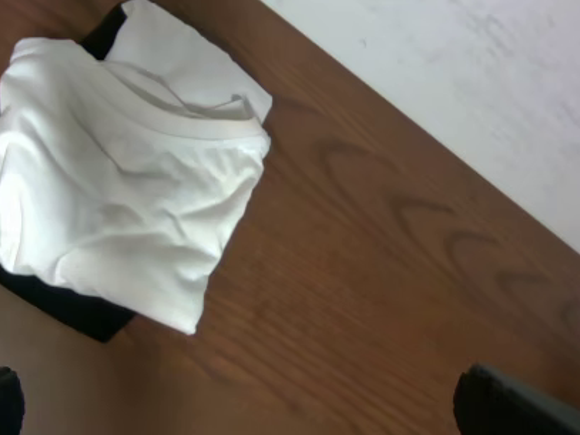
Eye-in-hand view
The white cloth near 121,180 sits 25 cm from the gripper's fingertips.
